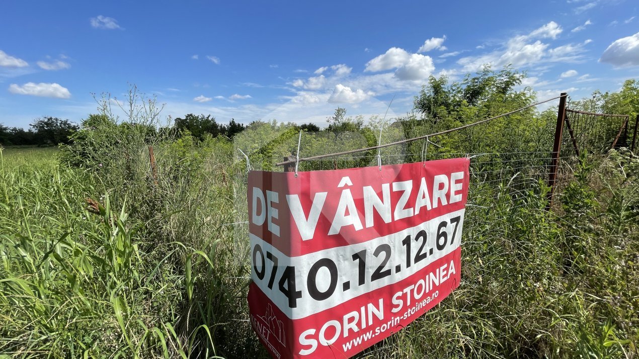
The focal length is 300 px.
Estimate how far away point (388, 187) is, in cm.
134.5
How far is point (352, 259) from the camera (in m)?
1.238
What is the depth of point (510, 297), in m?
1.891
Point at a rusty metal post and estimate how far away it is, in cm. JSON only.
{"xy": [556, 147], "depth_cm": 249.5}
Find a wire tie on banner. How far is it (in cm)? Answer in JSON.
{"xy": [298, 153], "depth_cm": 114.3}
